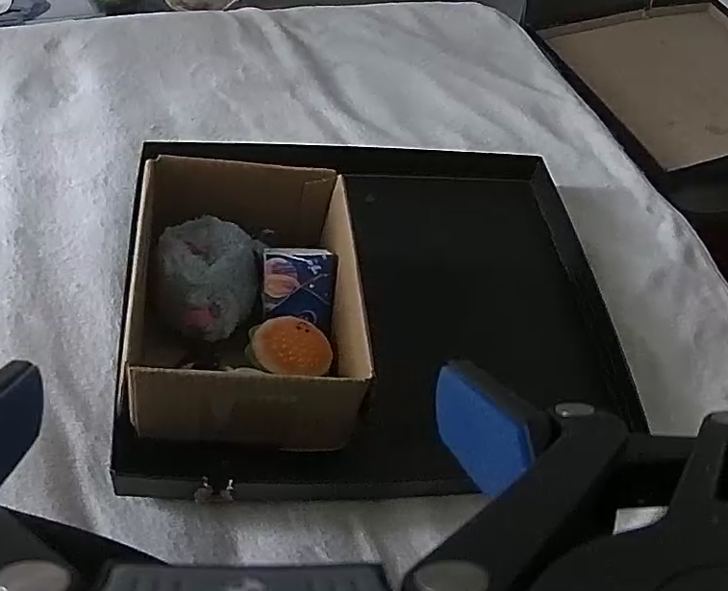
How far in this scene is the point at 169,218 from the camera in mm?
521

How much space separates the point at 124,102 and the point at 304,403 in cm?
43.8

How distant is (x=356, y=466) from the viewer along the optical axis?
0.47 meters

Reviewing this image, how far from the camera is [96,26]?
0.77m

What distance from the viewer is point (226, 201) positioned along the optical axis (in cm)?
52.4

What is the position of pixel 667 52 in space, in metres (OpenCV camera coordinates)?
(0.459, -0.335, 0.939)

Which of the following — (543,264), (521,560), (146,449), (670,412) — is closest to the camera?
(521,560)

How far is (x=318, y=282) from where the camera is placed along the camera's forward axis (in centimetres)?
50.0

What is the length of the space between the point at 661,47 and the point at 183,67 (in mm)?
687

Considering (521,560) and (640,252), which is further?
(640,252)

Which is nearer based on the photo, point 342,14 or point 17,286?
point 17,286

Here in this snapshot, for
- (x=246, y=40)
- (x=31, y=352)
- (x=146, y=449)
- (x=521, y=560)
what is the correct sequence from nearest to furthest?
(x=521, y=560) → (x=146, y=449) → (x=31, y=352) → (x=246, y=40)

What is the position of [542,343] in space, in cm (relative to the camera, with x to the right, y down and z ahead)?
(14.8, 4.2, 57.5)

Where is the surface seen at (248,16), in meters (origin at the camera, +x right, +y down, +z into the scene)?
(-0.139, -0.348, 0.837)

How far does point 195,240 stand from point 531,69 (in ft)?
1.80

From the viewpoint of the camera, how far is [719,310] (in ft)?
2.08

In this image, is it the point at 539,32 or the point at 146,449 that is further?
the point at 539,32

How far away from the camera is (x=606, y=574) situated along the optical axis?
6.5 cm

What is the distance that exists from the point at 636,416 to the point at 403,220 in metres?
0.27

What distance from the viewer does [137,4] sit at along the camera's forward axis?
4.955 ft

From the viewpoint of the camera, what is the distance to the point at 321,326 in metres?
0.50

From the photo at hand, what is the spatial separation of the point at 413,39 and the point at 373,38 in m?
0.05

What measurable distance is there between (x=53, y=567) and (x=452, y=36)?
0.91 m
